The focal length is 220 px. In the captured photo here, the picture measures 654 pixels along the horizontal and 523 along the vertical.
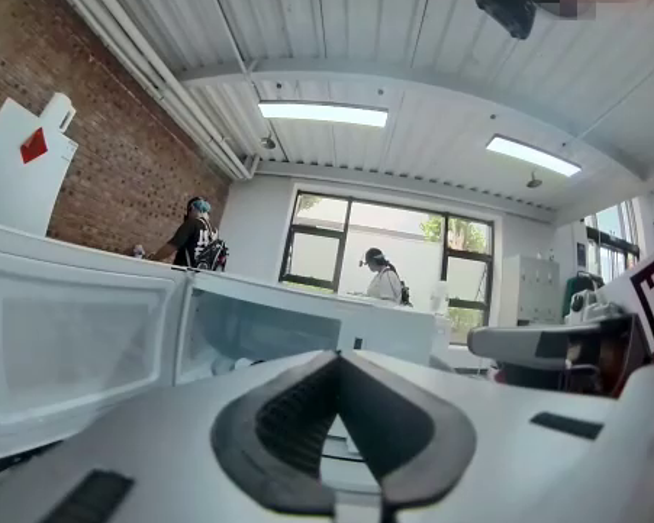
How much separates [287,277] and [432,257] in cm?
223.5

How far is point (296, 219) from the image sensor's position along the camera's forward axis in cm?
335.1

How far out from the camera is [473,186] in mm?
2798

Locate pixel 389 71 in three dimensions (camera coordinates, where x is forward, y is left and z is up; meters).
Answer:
(1.293, -0.474, 1.464)

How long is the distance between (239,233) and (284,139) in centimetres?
152.2

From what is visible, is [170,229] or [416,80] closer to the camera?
[416,80]

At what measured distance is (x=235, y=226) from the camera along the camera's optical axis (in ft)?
10.449

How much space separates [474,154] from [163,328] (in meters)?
3.125

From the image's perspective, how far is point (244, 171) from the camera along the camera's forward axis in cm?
286.5

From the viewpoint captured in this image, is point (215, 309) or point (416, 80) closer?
point (215, 309)

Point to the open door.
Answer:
(57,326)

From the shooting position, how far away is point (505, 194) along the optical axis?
2788 mm

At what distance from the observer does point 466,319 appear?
3.010 m

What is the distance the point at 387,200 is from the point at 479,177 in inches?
55.21

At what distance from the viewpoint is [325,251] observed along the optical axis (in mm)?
3280

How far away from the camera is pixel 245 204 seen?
321.1 centimetres

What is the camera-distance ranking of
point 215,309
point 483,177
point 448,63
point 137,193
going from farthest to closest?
1. point 483,177
2. point 137,193
3. point 448,63
4. point 215,309

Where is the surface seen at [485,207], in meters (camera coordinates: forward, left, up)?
(2.964, -2.542, 0.828)
